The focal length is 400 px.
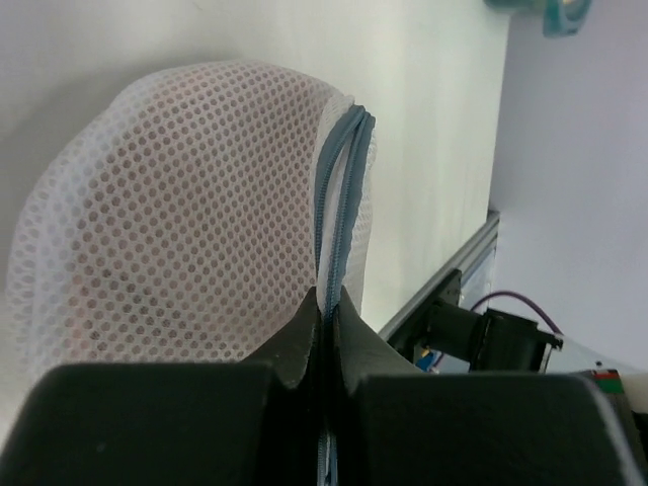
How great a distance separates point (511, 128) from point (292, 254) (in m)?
0.588

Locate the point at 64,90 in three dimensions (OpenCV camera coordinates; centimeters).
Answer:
(-9.9, -5.8, 14.7)

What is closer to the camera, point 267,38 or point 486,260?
point 267,38

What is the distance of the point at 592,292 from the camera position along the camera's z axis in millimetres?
677

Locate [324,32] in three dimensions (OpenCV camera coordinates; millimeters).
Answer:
(-3, -135, 252)

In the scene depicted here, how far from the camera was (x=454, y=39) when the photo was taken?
0.408 meters

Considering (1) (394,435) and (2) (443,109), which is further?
(2) (443,109)

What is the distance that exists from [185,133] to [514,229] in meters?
0.679

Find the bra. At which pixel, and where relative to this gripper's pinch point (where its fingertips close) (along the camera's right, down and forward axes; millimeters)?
[120,304], offset (-79, 4, 3)

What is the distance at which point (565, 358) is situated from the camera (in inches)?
15.73

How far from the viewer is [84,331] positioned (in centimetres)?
14.5

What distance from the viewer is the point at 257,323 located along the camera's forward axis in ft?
0.612

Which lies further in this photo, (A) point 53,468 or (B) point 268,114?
(B) point 268,114

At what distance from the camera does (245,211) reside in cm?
18.4

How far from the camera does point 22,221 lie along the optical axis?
13.6cm

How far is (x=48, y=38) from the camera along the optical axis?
0.139 meters

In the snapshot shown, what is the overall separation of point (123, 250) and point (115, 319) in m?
0.027

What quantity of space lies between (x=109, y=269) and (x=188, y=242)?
0.032 meters
